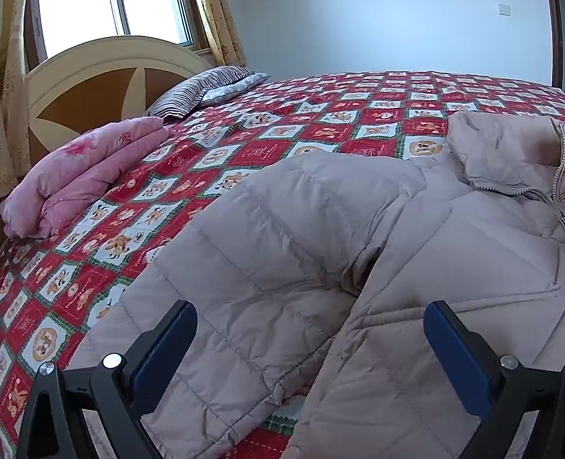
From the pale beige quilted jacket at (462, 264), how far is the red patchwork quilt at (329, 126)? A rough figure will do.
The actual distance between the pale beige quilted jacket at (462, 264) and the red patchwork quilt at (329, 126) is close to 46 centimetres.
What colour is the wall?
Pale bluish white
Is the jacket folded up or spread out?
Spread out
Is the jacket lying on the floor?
No, it's on the bed
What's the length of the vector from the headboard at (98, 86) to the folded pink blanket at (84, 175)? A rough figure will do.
The segment joining the headboard at (98, 86) and the folded pink blanket at (84, 175) has a length of 73 centimetres.
